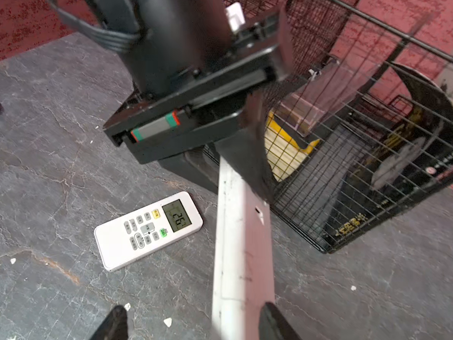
[request] After mirroring the image top-to-bottom, is the white remote at (149, 231) on the right or left side?
[reply] Left.
[request] Swinging the camera to the left, is the white remote at (149, 231) lost from view later or earlier than the middle of the current shot?
[reply] Later.
